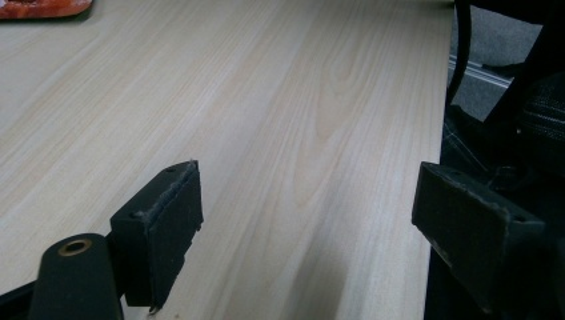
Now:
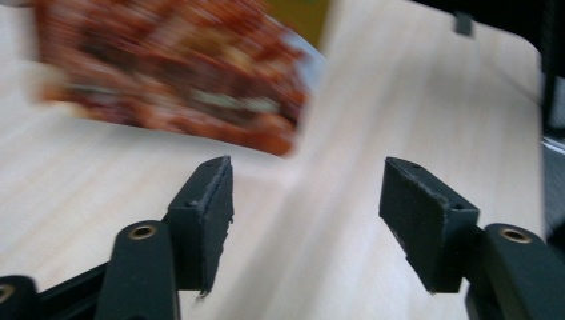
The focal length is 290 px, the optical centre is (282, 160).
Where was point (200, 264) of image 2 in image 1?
on the gripper
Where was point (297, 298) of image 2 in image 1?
[204, 122]
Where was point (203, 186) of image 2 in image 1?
on the gripper
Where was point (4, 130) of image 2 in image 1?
out of view
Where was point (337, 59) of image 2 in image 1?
out of view
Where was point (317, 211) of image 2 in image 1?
[228, 56]
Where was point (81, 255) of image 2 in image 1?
out of view
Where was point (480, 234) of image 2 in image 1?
on the gripper
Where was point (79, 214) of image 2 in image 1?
out of view
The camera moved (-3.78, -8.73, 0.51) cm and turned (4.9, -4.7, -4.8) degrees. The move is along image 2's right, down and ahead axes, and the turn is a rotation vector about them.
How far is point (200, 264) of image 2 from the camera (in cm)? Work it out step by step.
Same point in image 1: it moves with the camera, so can't triangulate
Depth ≈ 7.1 cm
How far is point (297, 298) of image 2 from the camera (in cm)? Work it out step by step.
Same point in image 1: (204, 122)
Lens distortion: small
With the camera's turn undone = (204, 122) rotated by (-4.9, 4.7, 4.8) degrees = (232, 142)
Parallax in y = 142 - 298 = -156 px
Pixels from centre = 142 - 160 = -18 px
Depth = (focal length · move down - pixels from centre · move ahead) / parallax = (290 · (-8.73) - (-18) · 0.51) / (-156) = (-2531.7 - (-9.18)) / (-156) = -2522.52 / (-156) = 16.2 cm
